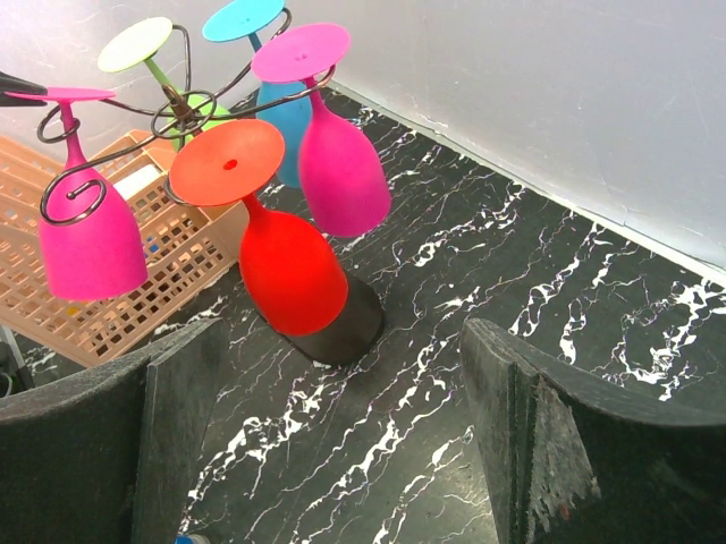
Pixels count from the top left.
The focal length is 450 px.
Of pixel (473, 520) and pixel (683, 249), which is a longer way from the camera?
Pixel (683, 249).
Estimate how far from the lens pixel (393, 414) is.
510 mm.
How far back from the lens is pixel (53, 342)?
555 mm.
